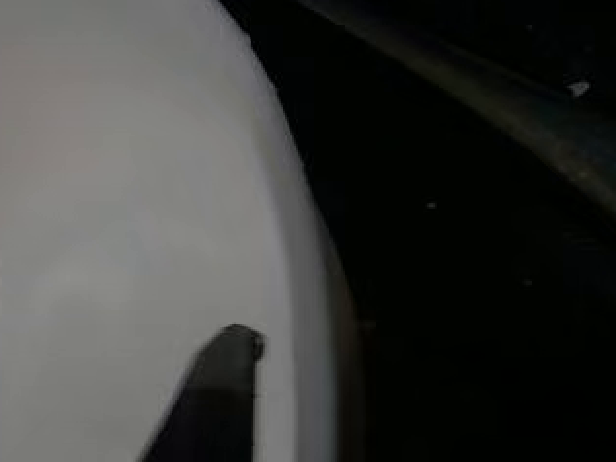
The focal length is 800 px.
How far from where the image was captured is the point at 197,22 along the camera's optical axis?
0.097 meters

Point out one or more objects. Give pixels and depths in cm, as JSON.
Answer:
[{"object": "white bowl", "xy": [0, 342], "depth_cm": 17.1}]

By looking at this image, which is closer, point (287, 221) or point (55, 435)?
point (287, 221)

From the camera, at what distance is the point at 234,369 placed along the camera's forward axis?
0.091m

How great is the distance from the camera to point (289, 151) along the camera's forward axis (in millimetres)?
81

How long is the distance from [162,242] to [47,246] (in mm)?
34

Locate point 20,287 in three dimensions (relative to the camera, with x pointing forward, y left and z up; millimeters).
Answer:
(169, 63, -12)

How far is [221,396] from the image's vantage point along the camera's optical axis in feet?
0.277

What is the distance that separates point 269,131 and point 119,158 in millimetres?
74

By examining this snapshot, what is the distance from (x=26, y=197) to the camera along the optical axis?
0.540ft

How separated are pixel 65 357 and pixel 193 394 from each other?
8.5 centimetres

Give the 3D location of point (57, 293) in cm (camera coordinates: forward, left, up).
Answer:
(16.4, 5.3, -1.3)

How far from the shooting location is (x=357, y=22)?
14.9 cm

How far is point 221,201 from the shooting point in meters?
0.131

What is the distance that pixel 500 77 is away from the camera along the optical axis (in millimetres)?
129

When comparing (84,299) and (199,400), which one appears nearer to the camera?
(199,400)
